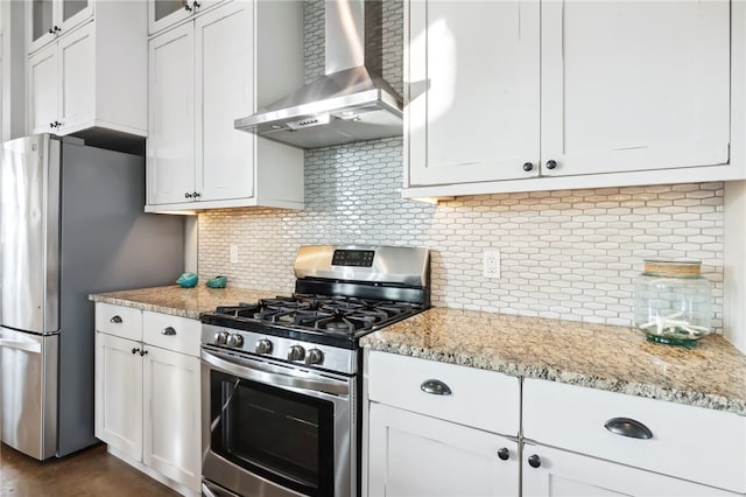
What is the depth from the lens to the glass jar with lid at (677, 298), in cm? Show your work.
Edges: (674, 260), (674, 345)
Actual span across the line of sight: about 26.8 cm
Apparent span = 345 - 260 = 85 px
Focal length: about 400 px
Distance = focal length * actual span / apparent span = 400 * 26.8 / 85 = 126.1 cm
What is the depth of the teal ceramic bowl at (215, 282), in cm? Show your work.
Edges: (205, 282), (227, 282)
Actual span across the line of sight: about 14.4 cm
Apparent span = 227 - 205 = 22 px
Distance = focal length * actual span / apparent span = 400 * 14.4 / 22 = 261.8 cm
